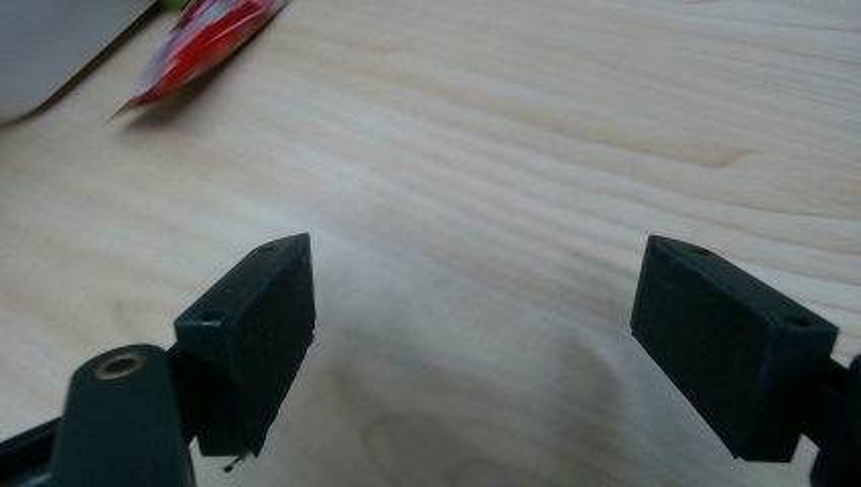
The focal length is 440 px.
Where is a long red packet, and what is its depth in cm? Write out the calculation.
Position in the image: (220, 23)
Endpoints: (177, 25), (212, 65)
Size in the image = √((212 − 177)² + (65 − 25)²) = 53 px
Real size ≈ 2.0 cm
Distance = focal length × real size ÷ size in the image = 440 × 2.0 ÷ 53 = 16.6 cm
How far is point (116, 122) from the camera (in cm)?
15.8
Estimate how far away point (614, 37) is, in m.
0.18
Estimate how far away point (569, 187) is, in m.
0.14
